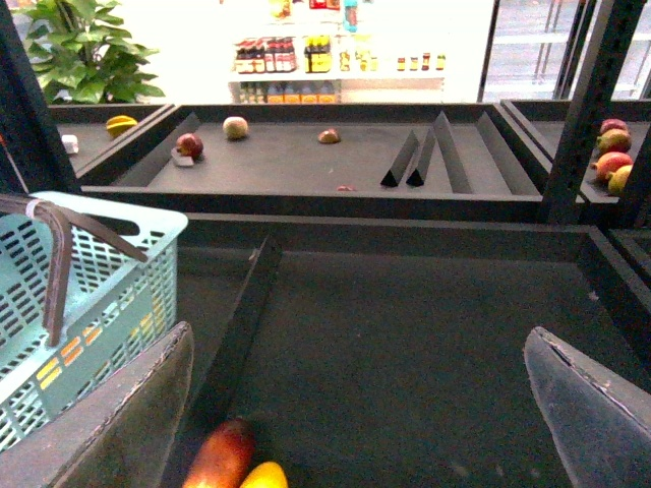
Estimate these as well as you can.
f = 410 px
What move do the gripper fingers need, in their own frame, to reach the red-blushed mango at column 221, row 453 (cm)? 12.1 to the left; 33.7 down; 18.7 forward
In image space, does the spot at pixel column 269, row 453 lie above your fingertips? no
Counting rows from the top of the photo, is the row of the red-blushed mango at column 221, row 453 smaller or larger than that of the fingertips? larger
